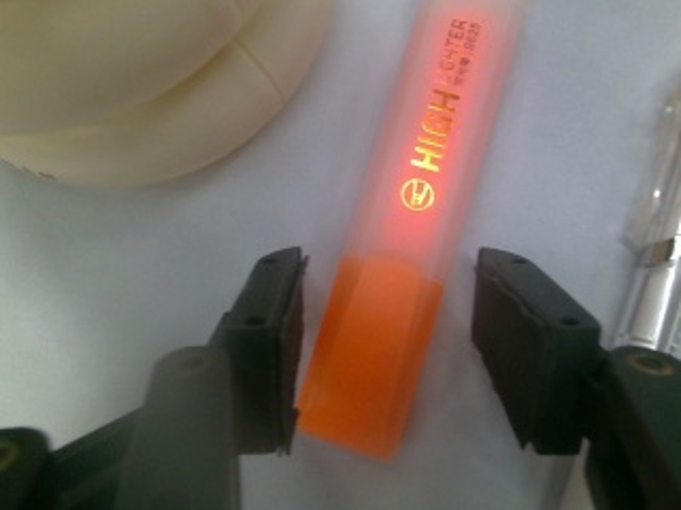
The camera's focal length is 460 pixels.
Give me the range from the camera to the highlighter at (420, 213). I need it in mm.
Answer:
102
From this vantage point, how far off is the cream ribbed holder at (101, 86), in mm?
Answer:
74
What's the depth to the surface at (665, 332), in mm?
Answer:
97
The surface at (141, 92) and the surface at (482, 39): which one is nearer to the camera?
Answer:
surface at (141, 92)
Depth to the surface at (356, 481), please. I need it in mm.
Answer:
108
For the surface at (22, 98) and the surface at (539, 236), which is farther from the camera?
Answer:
surface at (539, 236)
